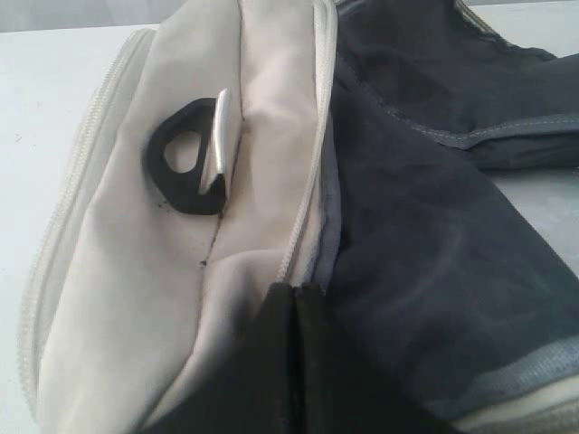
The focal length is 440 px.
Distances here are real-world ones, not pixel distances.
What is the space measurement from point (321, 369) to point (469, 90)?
0.915ft

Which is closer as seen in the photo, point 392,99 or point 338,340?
point 338,340

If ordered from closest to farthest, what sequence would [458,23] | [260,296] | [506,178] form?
1. [260,296]
2. [506,178]
3. [458,23]

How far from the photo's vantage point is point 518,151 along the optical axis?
0.256 m

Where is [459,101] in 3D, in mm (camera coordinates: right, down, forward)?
(113, -63, 296)

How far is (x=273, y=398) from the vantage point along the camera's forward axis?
2.66 inches

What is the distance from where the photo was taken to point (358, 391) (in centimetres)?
7.0

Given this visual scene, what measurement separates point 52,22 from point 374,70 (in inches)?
23.49

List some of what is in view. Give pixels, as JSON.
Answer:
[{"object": "black D-ring", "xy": [186, 166]}, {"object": "bag", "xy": [136, 298]}]

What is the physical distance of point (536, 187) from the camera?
0.249 metres

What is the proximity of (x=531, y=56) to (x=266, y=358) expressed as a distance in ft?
1.332

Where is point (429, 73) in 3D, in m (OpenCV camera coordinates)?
(0.097, -0.085, 0.307)

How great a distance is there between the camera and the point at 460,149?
26.7 centimetres

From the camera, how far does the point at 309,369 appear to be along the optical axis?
0.077 m

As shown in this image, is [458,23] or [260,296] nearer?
[260,296]

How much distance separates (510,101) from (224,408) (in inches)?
11.11

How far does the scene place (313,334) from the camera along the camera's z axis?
0.290 feet

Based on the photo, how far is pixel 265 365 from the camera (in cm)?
7.8
